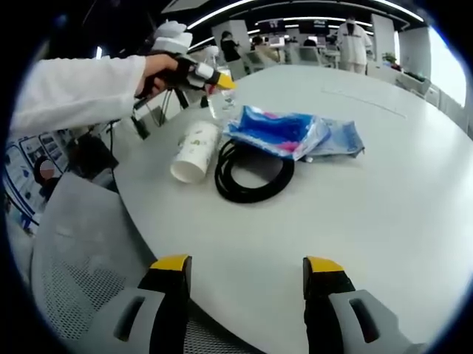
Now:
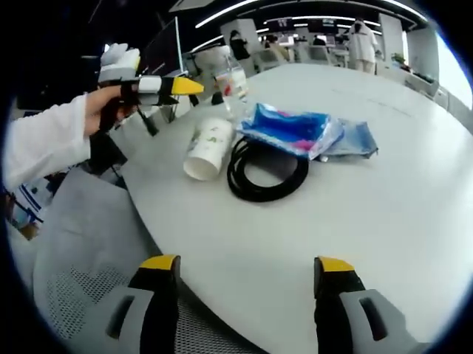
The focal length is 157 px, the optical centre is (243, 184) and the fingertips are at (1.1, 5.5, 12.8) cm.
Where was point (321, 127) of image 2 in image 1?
[306, 128]
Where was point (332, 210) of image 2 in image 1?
[318, 210]
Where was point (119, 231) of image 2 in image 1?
[111, 234]
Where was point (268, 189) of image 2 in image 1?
[255, 190]
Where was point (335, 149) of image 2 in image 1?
[321, 149]
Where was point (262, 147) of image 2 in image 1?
[248, 149]
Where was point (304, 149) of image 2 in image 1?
[288, 150]
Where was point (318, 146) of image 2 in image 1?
[303, 147]
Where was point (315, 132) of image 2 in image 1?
[299, 133]
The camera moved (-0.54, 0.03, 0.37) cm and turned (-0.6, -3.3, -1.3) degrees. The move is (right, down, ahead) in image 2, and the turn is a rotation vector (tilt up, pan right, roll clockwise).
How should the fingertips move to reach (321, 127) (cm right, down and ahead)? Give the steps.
In image 1: (306, 128)
Lens distortion: too large to triangulate
Depth by eye ≈ 16.2 cm
Right of the camera ≈ 9.3 cm
Down from the camera ≈ -6.9 cm
Offset = (right, down, depth) - fingertips = (9.3, -6.9, 16.2) - (1.1, 5.5, 12.8) = (8.2, -12.4, 3.4) cm
Would closing now pinch that exact spot? no
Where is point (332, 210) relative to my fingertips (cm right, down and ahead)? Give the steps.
In image 1: (318, 210)
Lens distortion: too large to triangulate
Depth by eye ≈ 14.9 cm
Right of the camera ≈ 9.6 cm
Down from the camera ≈ 2.9 cm
Offset = (right, down, depth) - fingertips = (9.6, 2.9, 14.9) - (1.1, 5.5, 12.8) = (8.5, -2.6, 2.1) cm
Would closing now pinch that exact spot? no
